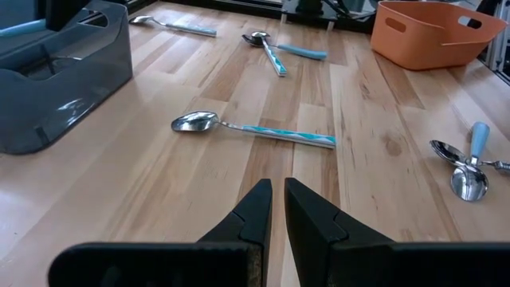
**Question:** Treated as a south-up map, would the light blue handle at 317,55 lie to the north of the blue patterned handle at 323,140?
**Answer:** no

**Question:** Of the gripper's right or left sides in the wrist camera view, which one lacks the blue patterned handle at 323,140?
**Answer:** left

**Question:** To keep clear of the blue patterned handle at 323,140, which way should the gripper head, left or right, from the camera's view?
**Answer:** left

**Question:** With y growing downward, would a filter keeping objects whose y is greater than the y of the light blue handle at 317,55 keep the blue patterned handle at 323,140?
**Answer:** yes

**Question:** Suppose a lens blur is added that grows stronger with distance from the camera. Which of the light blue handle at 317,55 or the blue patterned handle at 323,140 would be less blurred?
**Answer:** the blue patterned handle

